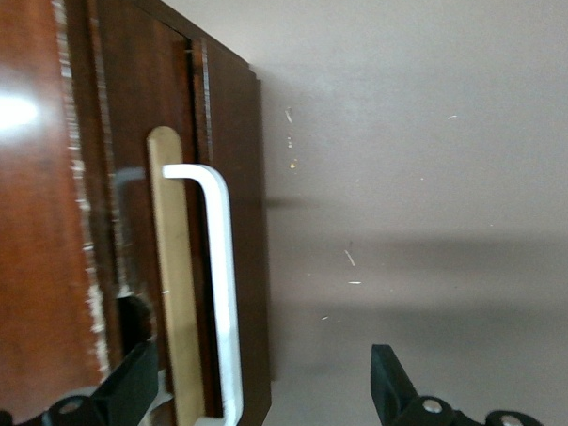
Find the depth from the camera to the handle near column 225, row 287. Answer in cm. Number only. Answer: 19.5
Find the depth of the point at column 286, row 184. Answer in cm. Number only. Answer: 34.1
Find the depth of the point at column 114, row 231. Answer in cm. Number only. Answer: 16.2
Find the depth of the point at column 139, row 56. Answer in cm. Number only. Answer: 17.6
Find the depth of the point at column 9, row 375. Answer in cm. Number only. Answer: 17.6
